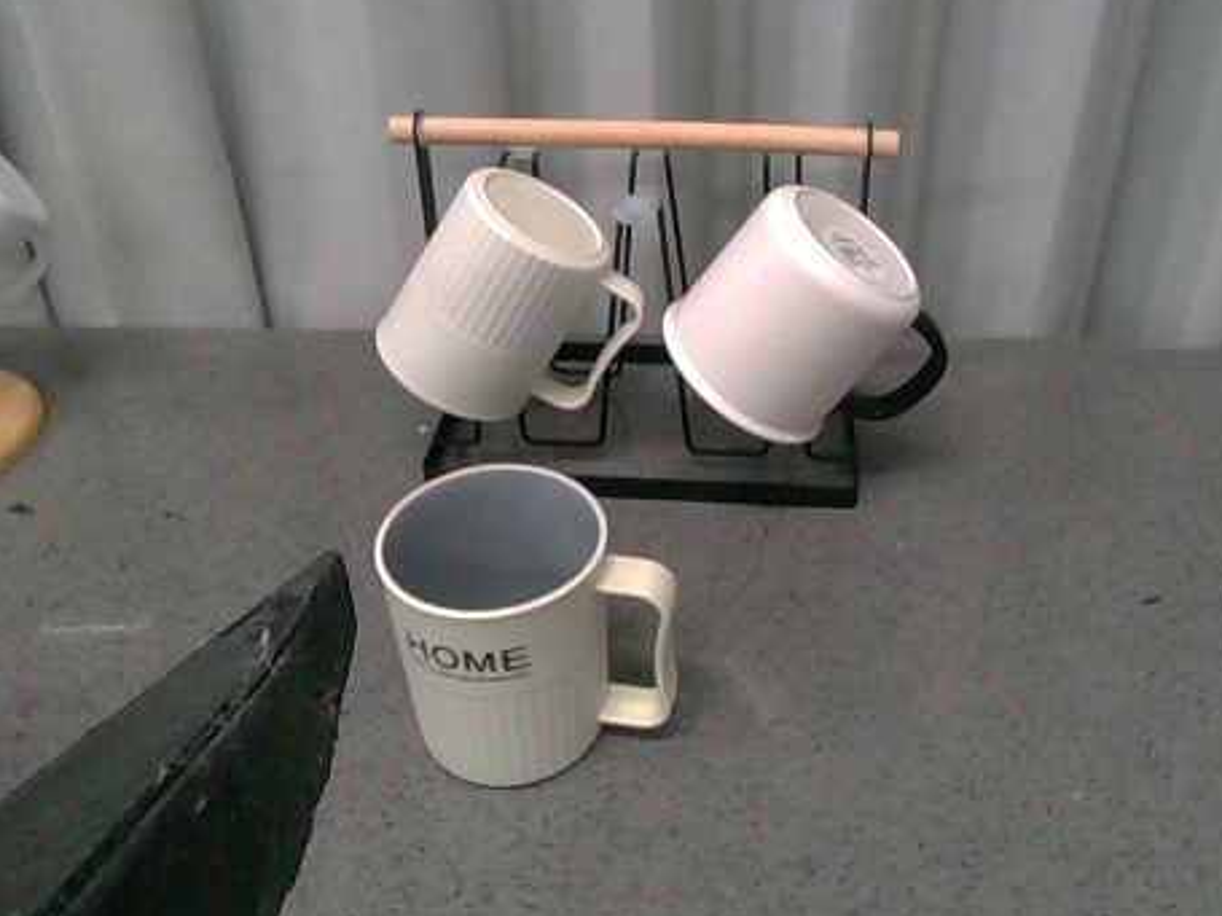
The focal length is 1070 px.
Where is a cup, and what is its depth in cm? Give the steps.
Position in the image: (495, 562)
Endpoints: (496, 466), (574, 759)
Apparent size = sqrt((574 - 496)**2 + (759 - 466)**2) = 303 px
True size ~ 11.6 cm
Depth = focal length * true size / apparent size = 1070 * 11.6 / 303 = 41.0 cm
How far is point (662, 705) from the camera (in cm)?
41.1
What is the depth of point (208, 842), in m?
0.074
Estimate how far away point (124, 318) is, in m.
0.701
